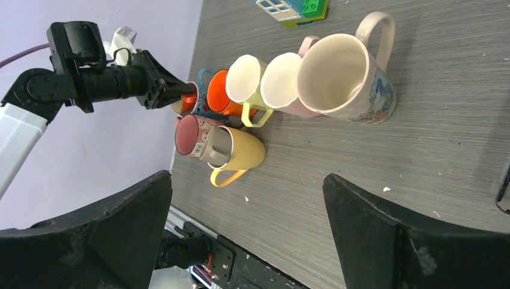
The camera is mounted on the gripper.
from the fingertips to the brown-orange cup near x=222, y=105, what's the x, y, z offset in inches? axes are x right, y down, z forward.
Answer: (-2.2, -4.0, 14.8)
